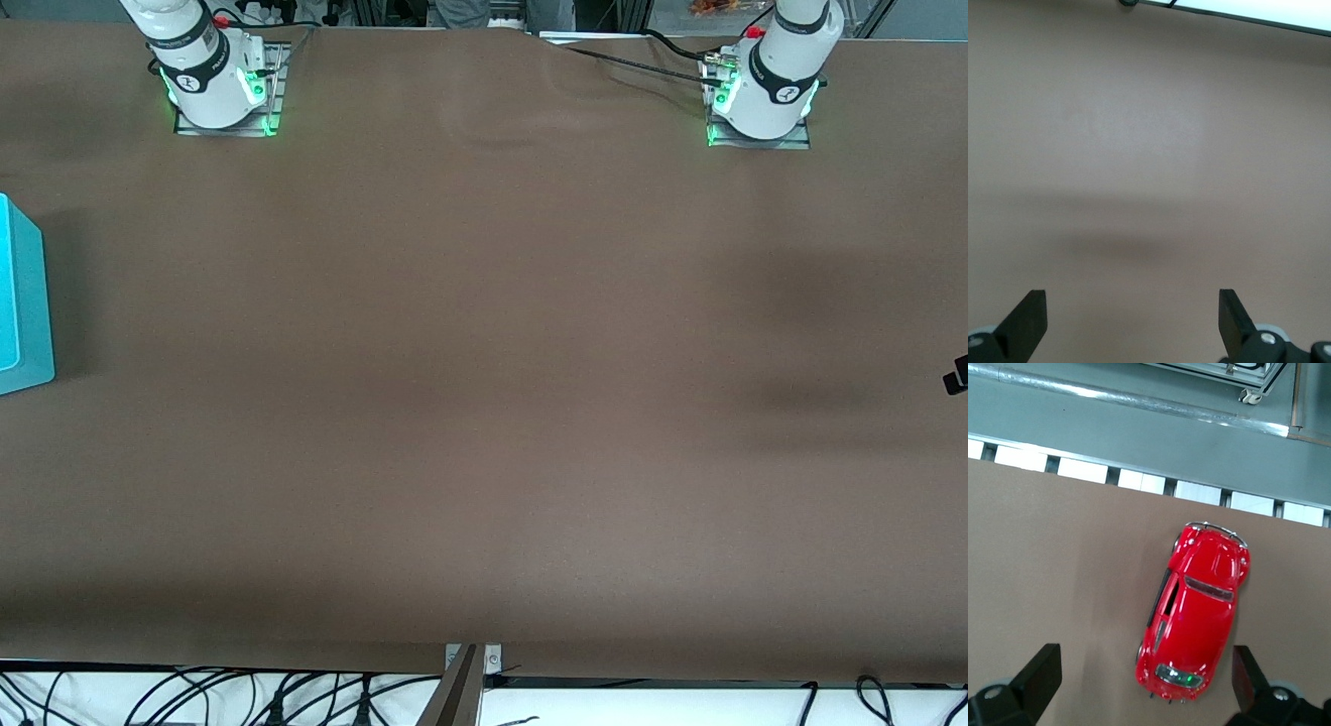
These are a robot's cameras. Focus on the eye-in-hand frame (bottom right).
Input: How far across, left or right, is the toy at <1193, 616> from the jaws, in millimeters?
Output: Best guess: 24 mm right.
